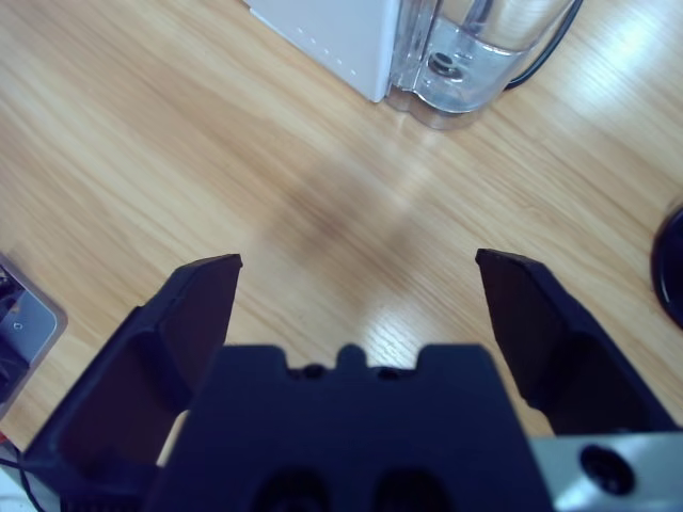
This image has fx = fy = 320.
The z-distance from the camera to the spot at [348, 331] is 9.2 inches.
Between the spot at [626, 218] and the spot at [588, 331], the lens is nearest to the spot at [588, 331].
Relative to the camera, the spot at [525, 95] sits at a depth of 9.3 inches.
